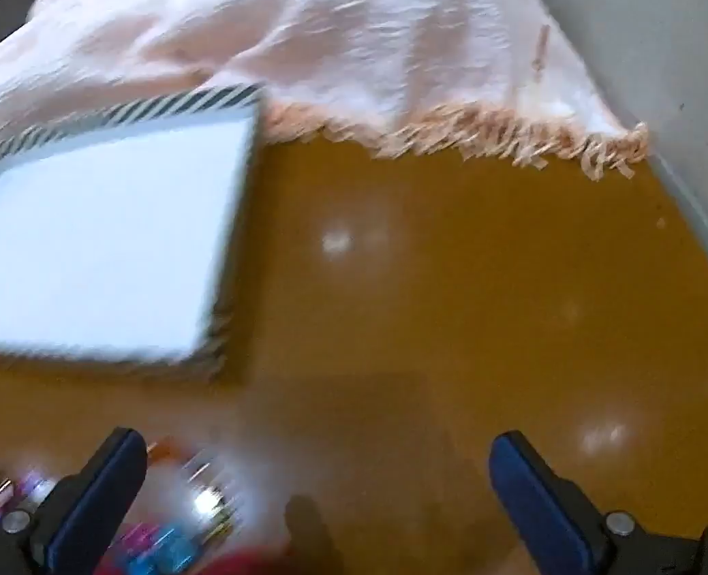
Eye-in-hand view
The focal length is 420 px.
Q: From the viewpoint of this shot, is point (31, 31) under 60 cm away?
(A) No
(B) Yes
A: B
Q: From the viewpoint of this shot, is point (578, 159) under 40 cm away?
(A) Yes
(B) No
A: A
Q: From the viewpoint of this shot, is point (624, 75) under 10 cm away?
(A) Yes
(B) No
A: B
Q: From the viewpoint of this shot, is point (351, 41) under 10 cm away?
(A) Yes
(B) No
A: B
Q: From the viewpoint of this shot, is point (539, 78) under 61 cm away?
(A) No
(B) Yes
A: B
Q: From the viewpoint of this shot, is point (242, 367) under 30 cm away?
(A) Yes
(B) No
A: A
